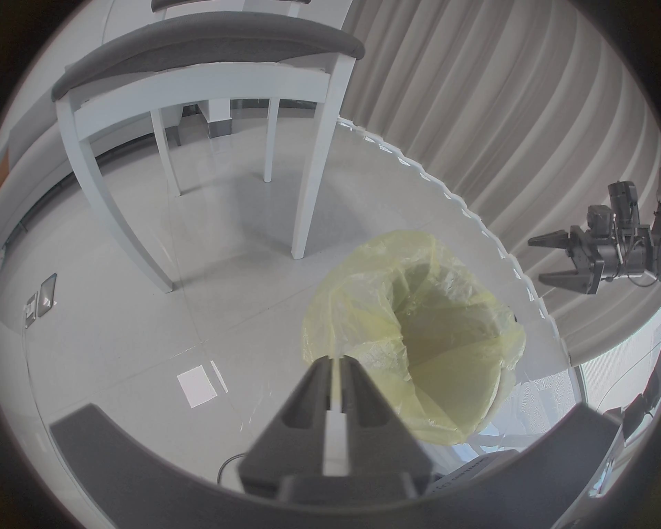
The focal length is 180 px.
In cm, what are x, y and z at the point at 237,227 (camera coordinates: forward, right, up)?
(46.7, -26.2, 10.8)

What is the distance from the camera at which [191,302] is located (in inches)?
12.85

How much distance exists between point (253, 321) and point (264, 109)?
183.2 centimetres

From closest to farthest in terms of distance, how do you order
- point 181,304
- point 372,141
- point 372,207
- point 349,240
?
point 181,304 → point 349,240 → point 372,207 → point 372,141

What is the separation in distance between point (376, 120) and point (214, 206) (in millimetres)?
1481

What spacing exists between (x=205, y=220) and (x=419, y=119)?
1489 millimetres

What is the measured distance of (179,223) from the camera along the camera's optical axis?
420 mm

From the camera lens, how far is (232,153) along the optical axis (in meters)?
0.686

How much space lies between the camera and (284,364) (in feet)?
1.042

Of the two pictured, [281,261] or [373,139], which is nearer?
[281,261]

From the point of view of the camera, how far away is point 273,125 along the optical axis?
446 mm

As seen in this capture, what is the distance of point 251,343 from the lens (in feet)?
1.058

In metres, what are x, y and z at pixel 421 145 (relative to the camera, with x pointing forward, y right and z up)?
(1.081, 0.687, 0.897)

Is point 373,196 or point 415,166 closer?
point 373,196

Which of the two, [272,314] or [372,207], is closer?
[272,314]

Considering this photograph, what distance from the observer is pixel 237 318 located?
340 mm

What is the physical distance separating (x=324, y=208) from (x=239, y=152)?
54.2 cm

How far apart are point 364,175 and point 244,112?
4.043 ft

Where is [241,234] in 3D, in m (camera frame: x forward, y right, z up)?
(0.459, -0.244, 0.087)

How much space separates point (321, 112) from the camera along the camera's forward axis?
193 millimetres

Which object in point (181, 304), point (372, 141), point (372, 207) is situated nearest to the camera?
point (181, 304)

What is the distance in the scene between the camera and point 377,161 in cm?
102.6

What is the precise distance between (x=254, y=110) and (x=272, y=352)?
1847 mm
